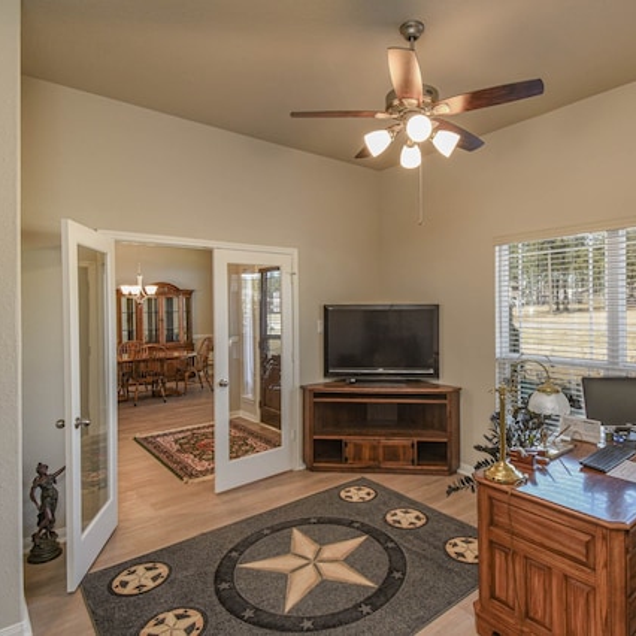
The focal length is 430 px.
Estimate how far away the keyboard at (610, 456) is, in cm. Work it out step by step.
Endpoints: (580, 463), (634, 449)
Actual size ≈ 29.7 cm
Size in the image = √((634 - 580)² + (463 - 449)²) = 56 px
Depth = focal length · actual size / size in the image = 430 · 29.7 / 56 = 228.1 cm
